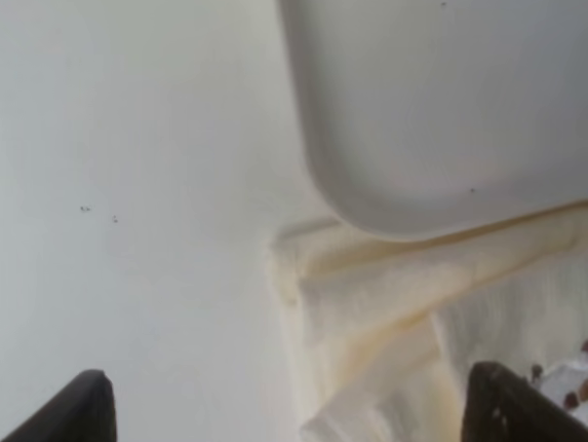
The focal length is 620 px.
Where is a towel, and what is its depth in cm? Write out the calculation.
Position in the image: (381, 322)
Endpoints: (290, 358), (570, 341)
Apparent span = √((570 − 290)² + (358 − 341)²) = 281 px
Real span ≈ 8.8 cm
Depth = focal length × real span ÷ apparent span = 620 × 8.8 ÷ 281 = 19.4 cm
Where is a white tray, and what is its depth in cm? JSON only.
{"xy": [442, 97], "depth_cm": 18.9}
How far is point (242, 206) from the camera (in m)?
0.190
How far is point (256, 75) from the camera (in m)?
0.180
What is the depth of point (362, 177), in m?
0.192
